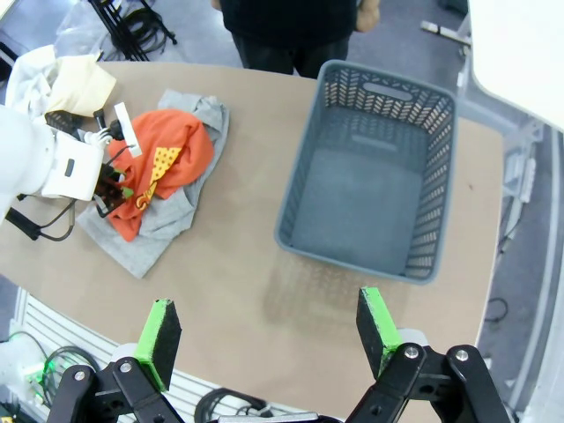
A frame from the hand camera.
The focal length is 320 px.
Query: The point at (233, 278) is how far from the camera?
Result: Looks like 53.1 cm.
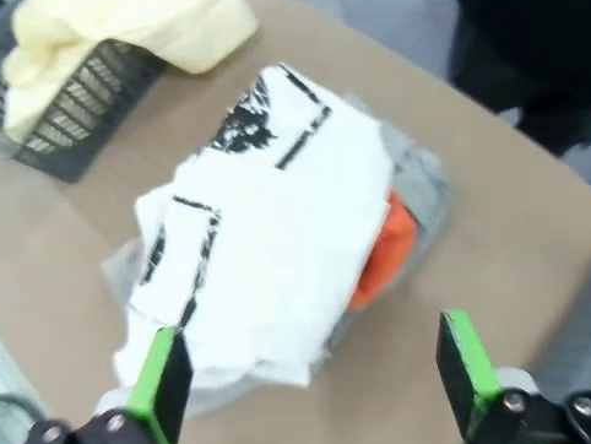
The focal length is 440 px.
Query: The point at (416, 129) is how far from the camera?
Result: Looks like 45.8 cm.
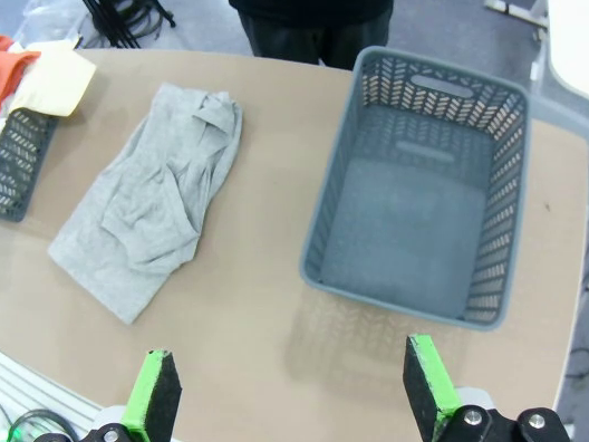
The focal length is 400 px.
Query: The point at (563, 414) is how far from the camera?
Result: Looks like 121.2 cm.
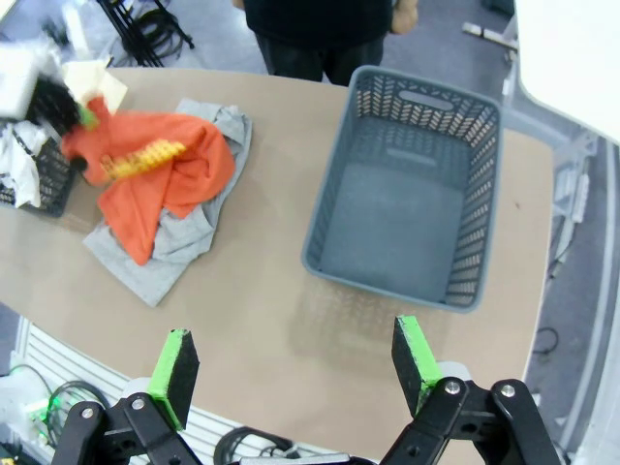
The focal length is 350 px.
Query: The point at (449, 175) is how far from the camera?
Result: Looks like 53.6 cm.
